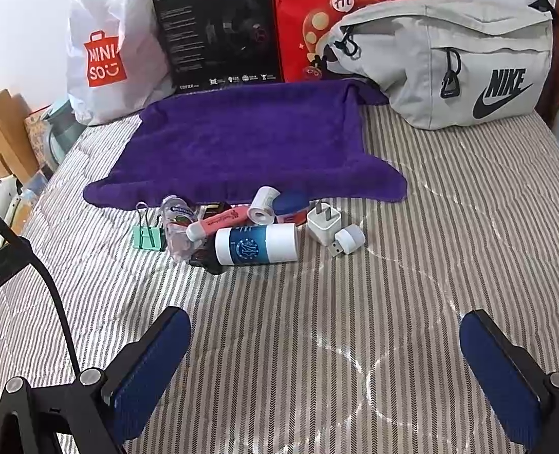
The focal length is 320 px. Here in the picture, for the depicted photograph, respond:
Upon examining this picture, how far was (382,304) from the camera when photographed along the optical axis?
10.21 inches

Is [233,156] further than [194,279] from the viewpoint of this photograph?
Yes

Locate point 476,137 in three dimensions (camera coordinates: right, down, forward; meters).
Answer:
(0.278, -0.129, 0.375)

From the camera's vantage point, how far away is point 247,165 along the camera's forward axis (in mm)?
394

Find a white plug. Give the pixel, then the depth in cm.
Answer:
[324, 221], 29.8 cm

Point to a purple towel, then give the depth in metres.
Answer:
(247, 147), 0.416 metres

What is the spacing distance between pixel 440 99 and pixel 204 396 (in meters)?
0.424

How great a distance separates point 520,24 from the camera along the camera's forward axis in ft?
0.972

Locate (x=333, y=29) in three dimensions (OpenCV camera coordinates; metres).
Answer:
(0.068, -0.287, 0.388)

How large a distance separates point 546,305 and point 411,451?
19.1 centimetres

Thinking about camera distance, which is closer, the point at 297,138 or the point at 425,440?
the point at 425,440

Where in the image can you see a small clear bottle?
(178, 224)

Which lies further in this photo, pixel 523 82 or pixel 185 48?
pixel 185 48

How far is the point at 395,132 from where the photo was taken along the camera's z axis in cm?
40.2

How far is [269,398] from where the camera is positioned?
229 mm

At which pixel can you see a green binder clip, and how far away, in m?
(149, 236), 0.337 m

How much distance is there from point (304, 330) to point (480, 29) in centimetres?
44.4

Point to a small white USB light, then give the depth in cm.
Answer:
(348, 242), 28.7 cm

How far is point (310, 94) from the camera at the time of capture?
1.471 ft

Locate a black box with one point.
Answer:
(217,24)

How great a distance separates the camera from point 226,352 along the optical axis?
0.258m

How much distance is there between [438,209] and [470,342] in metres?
0.252

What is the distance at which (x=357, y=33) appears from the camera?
0.362 metres
